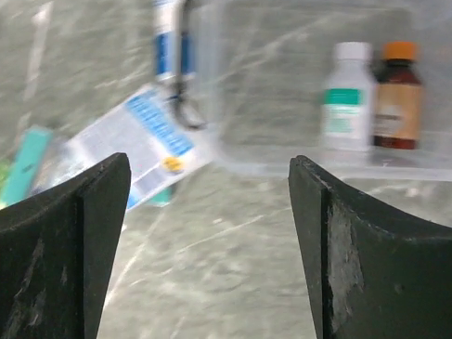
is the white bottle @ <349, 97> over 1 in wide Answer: Yes
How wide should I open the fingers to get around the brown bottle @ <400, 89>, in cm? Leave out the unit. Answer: 4.0
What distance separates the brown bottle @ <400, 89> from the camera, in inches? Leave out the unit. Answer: 12.9
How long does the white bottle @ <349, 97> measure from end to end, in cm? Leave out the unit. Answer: 9.9
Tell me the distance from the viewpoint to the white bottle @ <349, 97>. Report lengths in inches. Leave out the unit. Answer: 12.8
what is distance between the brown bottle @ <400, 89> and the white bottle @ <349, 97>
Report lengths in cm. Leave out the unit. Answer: 4.7
